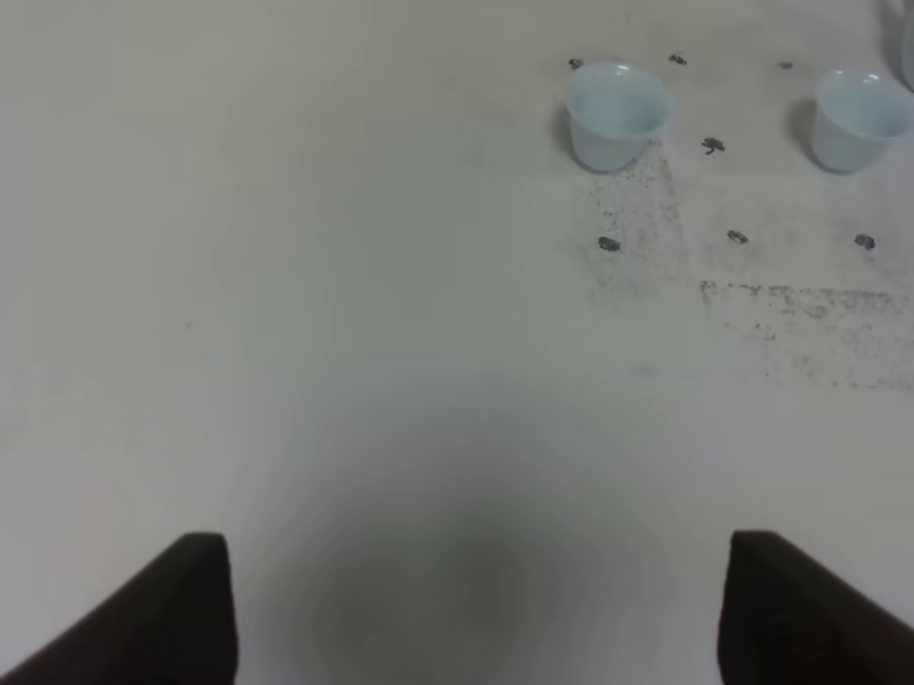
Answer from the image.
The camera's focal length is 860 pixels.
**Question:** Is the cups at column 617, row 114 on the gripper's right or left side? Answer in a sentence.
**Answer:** With respect to the fingers, the cups at column 617, row 114 are located on the right.

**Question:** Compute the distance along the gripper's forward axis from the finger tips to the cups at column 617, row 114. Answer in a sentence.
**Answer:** Only counting the approach direction, the cups at column 617, row 114 are forward of the fingertip plane by 0.391 metres.

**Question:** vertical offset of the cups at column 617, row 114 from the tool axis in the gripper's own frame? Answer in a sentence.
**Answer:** In the gripper's frame, the cups at column 617, row 114 sits relative to its pointing line, up or down, at 0.006 metres up.

